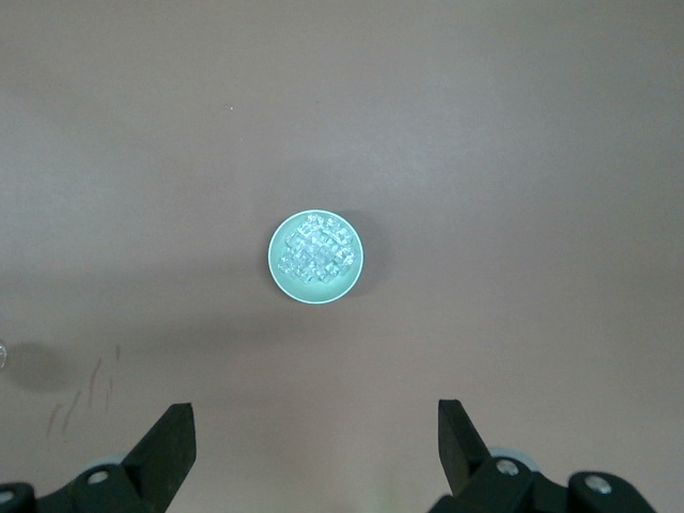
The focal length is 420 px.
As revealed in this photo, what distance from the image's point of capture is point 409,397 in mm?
668

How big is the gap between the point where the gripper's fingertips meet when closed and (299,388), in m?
0.524

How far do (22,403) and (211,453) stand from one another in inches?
12.22

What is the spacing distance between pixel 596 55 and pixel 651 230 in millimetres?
280

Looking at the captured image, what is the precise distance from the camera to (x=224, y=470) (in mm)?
680

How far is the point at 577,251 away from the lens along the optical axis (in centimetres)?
64.1

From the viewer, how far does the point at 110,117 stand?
1.976 ft

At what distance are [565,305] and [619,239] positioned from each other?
0.425ft

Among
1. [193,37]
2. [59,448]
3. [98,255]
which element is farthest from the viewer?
[59,448]

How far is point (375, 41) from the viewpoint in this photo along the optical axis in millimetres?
595

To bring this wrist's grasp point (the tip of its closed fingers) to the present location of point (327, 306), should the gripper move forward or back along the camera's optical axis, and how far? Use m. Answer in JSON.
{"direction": "forward", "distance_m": 0.481}

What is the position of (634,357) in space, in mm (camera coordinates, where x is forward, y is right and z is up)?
(667, 472, -162)

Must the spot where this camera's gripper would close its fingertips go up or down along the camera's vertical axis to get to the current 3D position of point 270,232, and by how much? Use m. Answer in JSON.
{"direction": "up", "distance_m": 0.099}

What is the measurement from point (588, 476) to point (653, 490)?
2.738 feet

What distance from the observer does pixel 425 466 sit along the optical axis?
2.251 ft

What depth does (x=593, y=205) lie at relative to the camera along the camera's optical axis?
2.074ft

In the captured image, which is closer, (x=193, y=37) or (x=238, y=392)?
(x=193, y=37)

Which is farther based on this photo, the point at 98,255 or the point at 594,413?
the point at 594,413

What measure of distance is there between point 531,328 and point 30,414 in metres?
0.817

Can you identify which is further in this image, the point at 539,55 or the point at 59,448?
the point at 59,448

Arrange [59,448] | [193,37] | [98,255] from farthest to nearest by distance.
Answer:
[59,448] → [98,255] → [193,37]

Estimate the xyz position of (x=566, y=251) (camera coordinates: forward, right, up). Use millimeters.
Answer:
(641, 347, 10)

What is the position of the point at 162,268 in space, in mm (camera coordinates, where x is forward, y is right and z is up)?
(633, -279, -16)

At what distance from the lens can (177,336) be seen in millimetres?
647

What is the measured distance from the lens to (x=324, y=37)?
0.593m

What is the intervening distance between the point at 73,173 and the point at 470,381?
692 millimetres

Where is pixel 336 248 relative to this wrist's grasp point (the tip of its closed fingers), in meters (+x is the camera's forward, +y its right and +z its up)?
(0.444, -0.002, 0.074)
